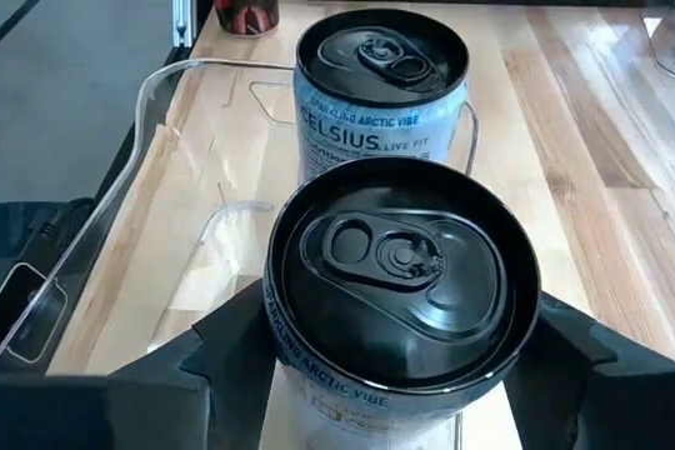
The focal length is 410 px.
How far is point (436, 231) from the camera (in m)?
0.084
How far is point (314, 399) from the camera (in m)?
0.086
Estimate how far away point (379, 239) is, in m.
0.082
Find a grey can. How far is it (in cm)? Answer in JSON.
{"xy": [381, 86], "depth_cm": 11.9}
